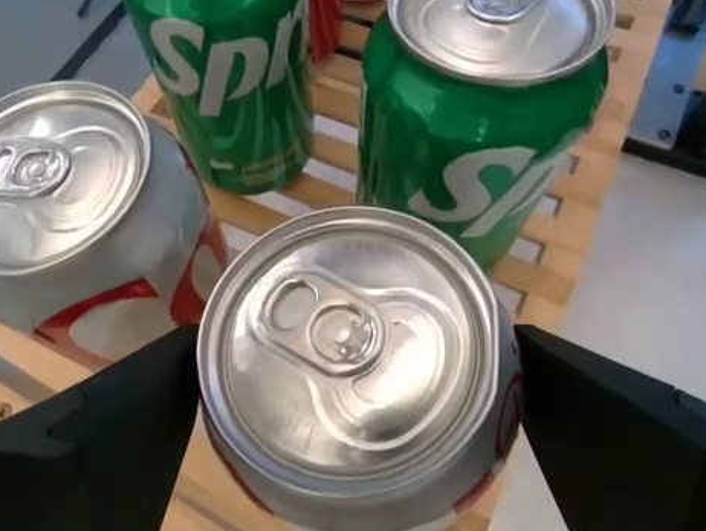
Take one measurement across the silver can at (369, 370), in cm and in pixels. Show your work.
Actual size ≈ 5.8 cm
Edges: (199, 370), (520, 370)
Apparent size = 520 − 199 = 321 px
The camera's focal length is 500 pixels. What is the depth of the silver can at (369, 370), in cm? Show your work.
Distance from the camera = focal length × actual size / apparent size = 500 × 5.8 / 321 = 9.0 cm
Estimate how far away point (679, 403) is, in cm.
6.8
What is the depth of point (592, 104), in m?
0.12
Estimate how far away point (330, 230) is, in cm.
9.9
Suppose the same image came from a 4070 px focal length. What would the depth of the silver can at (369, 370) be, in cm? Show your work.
Distance from the camera = focal length × actual size / apparent size = 4070 × 5.8 / 321 = 73.5 cm
